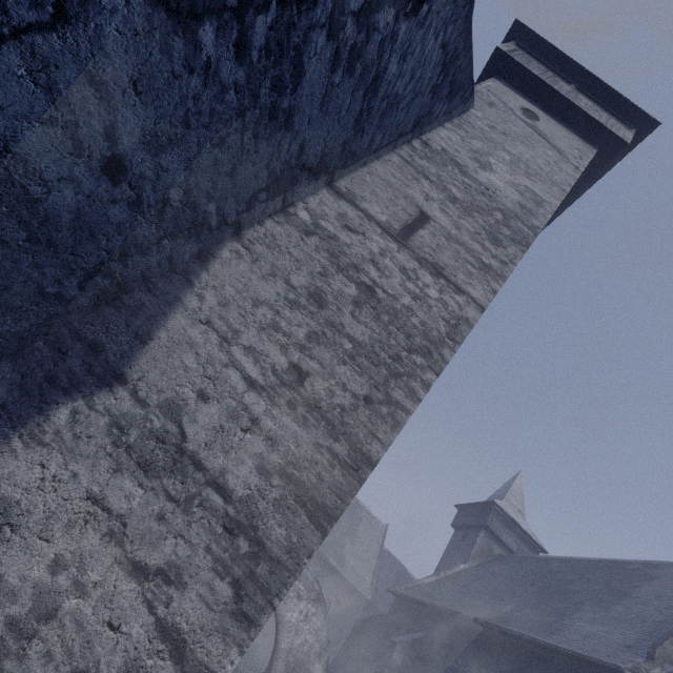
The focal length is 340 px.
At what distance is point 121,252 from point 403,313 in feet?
8.57

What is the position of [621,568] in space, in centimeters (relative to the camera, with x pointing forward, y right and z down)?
(1398, 1186, 964)

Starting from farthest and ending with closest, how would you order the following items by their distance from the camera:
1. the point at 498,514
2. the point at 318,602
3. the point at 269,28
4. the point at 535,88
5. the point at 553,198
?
the point at 498,514, the point at 318,602, the point at 535,88, the point at 553,198, the point at 269,28

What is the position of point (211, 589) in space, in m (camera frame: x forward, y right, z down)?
(2.08, -0.77, 1.56)

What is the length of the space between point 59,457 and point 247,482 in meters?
1.21

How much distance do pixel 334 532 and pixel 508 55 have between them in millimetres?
30741

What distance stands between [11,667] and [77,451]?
1054 mm

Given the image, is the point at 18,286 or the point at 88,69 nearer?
the point at 88,69

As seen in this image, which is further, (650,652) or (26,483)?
(650,652)

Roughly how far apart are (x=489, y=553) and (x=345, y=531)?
12.1 meters

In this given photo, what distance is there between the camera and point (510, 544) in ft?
69.8

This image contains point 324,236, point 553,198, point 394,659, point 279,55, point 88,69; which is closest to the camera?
point 88,69

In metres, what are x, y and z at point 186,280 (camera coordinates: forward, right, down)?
(3.08, -1.37, -0.51)

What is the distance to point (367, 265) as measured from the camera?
151 inches

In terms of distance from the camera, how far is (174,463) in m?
2.35

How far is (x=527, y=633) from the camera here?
1077 cm

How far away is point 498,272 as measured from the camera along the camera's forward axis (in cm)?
447

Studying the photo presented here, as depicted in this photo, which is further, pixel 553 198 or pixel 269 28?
pixel 553 198

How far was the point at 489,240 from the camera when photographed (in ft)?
15.7

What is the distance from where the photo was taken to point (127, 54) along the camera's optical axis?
5.59 feet

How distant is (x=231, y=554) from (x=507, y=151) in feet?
24.8

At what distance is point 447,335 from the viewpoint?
12.0 feet

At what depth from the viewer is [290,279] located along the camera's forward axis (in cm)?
343
